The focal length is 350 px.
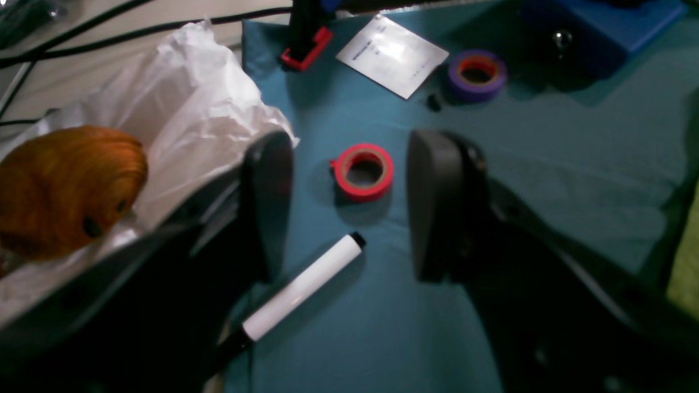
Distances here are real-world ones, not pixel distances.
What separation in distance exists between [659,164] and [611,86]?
0.082 m

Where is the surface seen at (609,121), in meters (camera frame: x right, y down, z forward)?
(0.219, -0.063, 0.285)

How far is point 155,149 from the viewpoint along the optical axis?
271 mm

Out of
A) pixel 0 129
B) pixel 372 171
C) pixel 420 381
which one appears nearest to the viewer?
pixel 420 381

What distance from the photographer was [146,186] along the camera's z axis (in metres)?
0.266

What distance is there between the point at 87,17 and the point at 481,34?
46.8 centimetres

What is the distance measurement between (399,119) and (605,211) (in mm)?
177

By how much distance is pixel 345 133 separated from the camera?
0.319 m

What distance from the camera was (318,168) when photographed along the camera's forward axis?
0.307 m

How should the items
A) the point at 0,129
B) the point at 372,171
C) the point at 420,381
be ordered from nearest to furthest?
1. the point at 420,381
2. the point at 372,171
3. the point at 0,129

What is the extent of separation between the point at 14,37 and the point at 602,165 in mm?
637

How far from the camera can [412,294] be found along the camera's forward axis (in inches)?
9.85

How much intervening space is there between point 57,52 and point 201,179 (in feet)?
1.078

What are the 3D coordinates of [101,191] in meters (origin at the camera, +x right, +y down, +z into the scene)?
(-0.177, -0.003, 0.256)

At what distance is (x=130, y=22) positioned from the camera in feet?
1.384

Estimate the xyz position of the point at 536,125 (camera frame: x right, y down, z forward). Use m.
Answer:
(0.160, -0.061, 0.294)

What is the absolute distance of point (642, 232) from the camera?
24.3cm

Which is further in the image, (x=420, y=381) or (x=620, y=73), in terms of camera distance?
(x=620, y=73)

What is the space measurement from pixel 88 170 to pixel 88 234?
45 millimetres

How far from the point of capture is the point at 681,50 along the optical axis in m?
0.303

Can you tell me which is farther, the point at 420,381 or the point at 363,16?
the point at 363,16

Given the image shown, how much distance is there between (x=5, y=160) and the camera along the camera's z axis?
0.251 metres

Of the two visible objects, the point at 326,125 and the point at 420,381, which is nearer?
the point at 420,381
